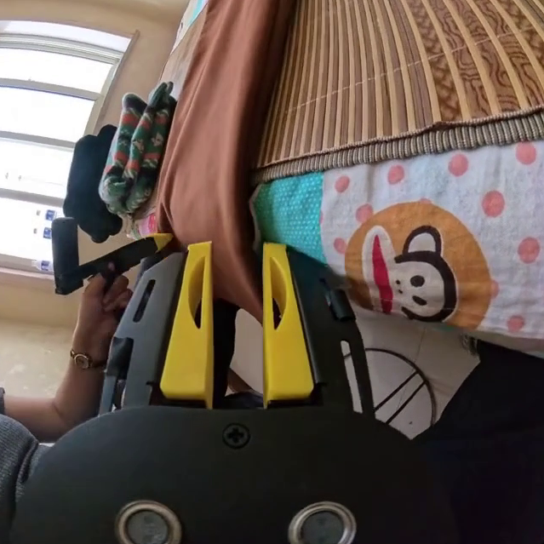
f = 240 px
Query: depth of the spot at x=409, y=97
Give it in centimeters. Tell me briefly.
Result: The estimated depth of the spot at x=409, y=97 from the camera is 7.5 cm.
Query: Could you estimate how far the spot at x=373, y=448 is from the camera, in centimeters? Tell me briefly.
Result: Relative to the camera, the spot at x=373, y=448 sits at a depth of 4.6 cm.
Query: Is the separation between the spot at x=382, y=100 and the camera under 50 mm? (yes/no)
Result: no
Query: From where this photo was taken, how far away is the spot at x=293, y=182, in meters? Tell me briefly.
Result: In camera coordinates, the spot at x=293, y=182 has a depth of 0.129 m.
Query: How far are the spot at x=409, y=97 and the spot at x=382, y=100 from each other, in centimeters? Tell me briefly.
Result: The Euclidean distance from the spot at x=409, y=97 to the spot at x=382, y=100 measures 1.4 cm.
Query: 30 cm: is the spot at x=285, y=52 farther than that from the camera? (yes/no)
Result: no
